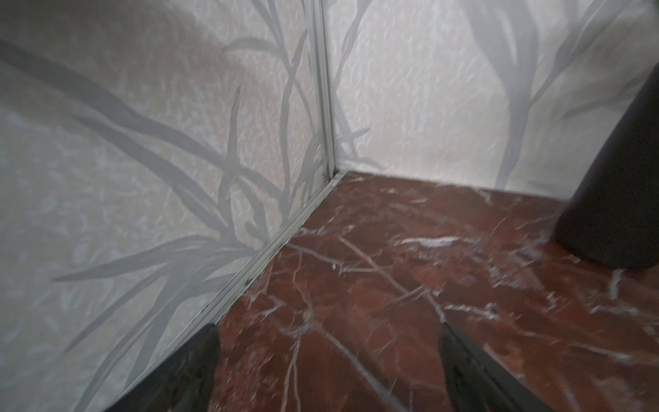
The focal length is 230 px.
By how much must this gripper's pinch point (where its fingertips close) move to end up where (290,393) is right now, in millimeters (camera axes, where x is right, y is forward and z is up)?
(-36, 127, -118)

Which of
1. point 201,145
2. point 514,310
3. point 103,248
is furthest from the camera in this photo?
point 201,145

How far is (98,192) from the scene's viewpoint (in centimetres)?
23.5

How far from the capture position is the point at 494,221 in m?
0.391

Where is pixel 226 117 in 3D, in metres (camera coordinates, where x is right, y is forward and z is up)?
(-0.155, 0.350, 0.124)

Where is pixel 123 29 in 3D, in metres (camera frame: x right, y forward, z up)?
(-0.205, 0.230, 0.165)

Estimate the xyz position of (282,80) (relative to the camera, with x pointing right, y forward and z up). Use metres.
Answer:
(-0.088, 0.444, 0.224)

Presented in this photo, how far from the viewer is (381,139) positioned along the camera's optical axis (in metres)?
0.560

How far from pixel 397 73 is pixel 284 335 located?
19.21 inches

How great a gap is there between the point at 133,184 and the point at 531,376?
17.59 inches

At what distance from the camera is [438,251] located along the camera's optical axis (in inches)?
13.68

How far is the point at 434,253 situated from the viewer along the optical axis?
345 millimetres

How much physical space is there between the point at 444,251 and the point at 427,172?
251 mm

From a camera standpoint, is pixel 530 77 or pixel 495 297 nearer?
pixel 495 297

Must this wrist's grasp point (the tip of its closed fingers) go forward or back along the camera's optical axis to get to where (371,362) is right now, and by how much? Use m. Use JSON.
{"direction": "forward", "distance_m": 0.142}

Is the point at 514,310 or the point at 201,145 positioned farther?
the point at 201,145

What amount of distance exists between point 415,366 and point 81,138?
38.3cm

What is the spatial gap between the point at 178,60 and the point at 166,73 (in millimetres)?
23

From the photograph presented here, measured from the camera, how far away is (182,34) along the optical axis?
0.911 ft

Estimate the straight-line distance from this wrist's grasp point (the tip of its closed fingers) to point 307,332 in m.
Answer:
0.195

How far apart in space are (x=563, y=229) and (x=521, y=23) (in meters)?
0.307

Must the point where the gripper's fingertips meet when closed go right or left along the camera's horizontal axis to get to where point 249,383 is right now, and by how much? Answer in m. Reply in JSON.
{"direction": "left", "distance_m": 0.078}

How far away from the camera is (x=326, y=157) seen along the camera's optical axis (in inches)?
24.60

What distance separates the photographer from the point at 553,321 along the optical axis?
253mm

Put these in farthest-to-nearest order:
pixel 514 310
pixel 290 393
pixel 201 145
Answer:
pixel 201 145 → pixel 514 310 → pixel 290 393

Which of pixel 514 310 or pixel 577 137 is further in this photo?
pixel 577 137

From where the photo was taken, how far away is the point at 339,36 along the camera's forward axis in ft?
1.609
